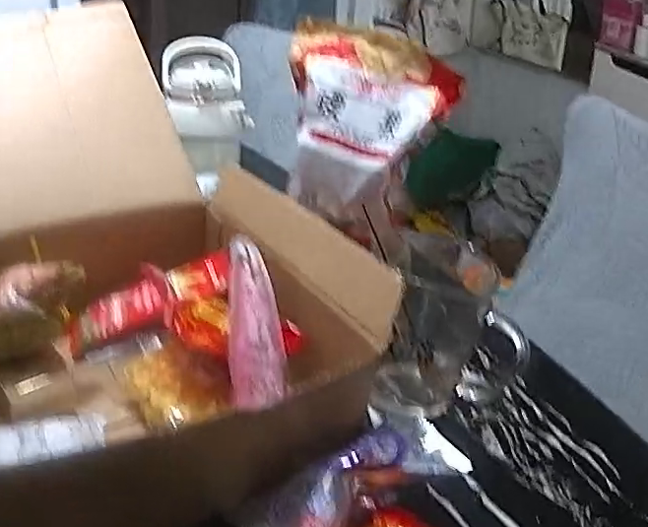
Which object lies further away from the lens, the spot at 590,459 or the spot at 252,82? The spot at 252,82
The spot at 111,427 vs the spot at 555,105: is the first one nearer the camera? Yes
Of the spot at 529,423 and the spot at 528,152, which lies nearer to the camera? The spot at 529,423
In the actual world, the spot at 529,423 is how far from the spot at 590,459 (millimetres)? About 55 millimetres
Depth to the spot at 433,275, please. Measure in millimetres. About 413 millimetres
